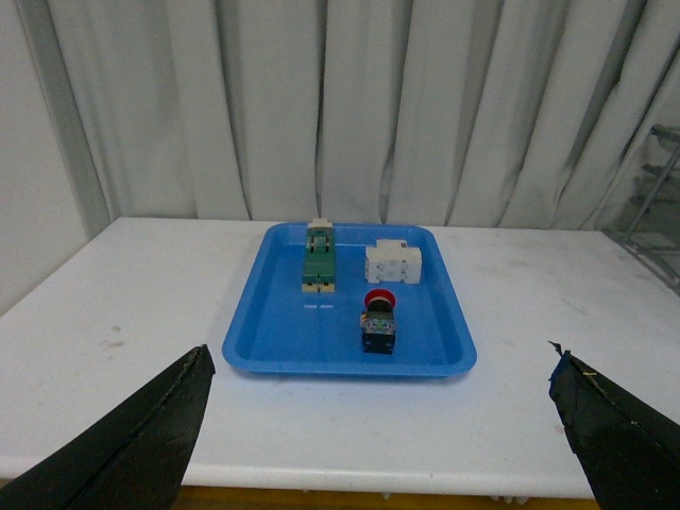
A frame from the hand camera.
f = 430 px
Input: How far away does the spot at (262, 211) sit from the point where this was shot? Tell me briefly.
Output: It's about 74.7cm away.
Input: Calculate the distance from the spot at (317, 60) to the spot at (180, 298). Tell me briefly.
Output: Close to 37.8cm.
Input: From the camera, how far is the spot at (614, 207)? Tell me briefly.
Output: Somewhere near 73.0cm.
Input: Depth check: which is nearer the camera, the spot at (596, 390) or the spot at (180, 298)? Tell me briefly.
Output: It looks like the spot at (596, 390) is nearer.
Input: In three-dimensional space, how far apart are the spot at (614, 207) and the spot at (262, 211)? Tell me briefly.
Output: 61.3cm
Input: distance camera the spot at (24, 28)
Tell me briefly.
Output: I'd say 54.0cm.
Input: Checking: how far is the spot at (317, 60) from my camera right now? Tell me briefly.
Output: It's roughly 59.2cm from the lens.
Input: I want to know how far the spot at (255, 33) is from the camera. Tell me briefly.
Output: Approximately 56.6cm.
